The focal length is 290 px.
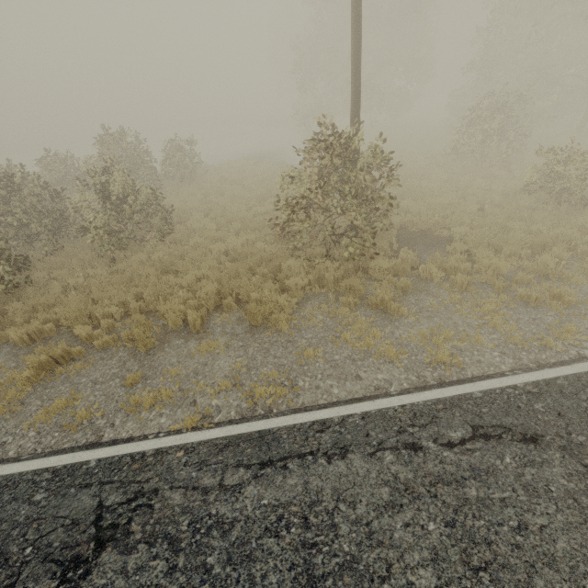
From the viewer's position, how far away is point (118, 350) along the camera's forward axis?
644 centimetres

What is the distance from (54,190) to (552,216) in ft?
55.6

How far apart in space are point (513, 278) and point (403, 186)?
307 inches

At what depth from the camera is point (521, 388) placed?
4539mm

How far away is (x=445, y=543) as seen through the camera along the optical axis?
307 centimetres

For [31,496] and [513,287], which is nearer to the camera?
[31,496]

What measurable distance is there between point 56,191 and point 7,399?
8388 mm

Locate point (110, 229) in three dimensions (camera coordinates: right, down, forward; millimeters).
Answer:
(-6059, -2141, 9719)

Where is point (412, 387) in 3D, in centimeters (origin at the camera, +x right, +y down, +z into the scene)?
(198, 155, 488)

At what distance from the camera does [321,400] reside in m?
4.85

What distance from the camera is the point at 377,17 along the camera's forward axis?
22938 millimetres

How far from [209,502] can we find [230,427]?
101 centimetres

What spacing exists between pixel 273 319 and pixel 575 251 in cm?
815

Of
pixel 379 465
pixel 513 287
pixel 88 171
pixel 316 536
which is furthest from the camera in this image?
pixel 88 171

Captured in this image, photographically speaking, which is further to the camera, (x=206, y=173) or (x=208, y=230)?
(x=206, y=173)

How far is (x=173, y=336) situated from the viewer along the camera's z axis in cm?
664

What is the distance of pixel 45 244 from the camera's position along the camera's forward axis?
10.6 m

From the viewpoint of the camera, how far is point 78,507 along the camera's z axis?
3.74 m

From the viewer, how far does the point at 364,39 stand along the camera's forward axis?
2705 cm

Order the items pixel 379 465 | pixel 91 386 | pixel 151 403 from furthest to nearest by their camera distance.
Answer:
pixel 91 386 → pixel 151 403 → pixel 379 465

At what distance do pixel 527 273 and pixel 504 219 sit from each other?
3363mm

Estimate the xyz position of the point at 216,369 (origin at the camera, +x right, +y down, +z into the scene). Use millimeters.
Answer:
(-1503, 1467, 5691)

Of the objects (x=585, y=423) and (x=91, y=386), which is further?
(x=91, y=386)
